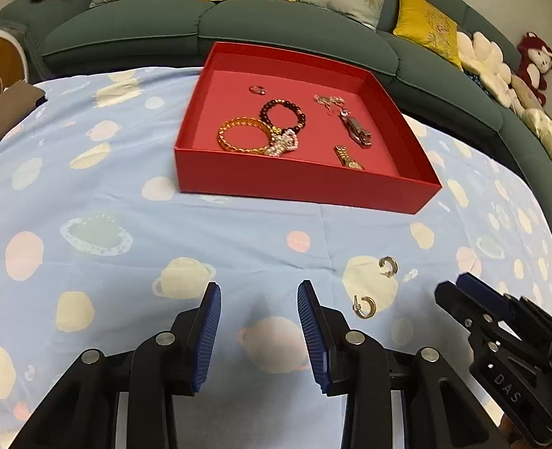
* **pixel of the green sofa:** 299,27
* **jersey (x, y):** not in the image
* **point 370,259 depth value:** 0.207 metres
